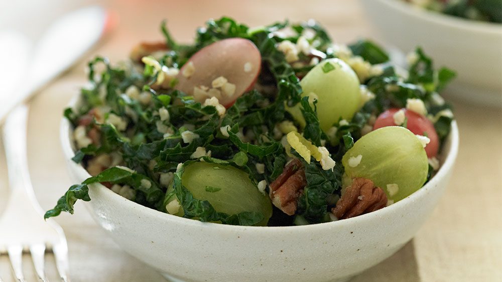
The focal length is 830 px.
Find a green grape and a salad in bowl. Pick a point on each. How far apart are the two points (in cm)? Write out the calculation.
Green grape: pixel (225, 190), depth ≈ 21.6 cm
Salad in bowl: pixel (259, 125), depth ≈ 23.8 cm
Difference in the image plane ≈ 1.9 cm
Depth difference = 23.8 - 21.6 = 2.2 cm
Straight-line distance = √(difference in the image plane² + depth difference²) = √(1.9² + 2.2²) = 2.9 cm
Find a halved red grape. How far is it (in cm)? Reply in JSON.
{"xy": [223, 65], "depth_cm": 24.1}
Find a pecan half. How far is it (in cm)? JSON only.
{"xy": [288, 187], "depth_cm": 21.7}
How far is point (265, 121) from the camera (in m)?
0.239
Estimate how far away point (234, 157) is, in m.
0.222
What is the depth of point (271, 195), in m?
0.218
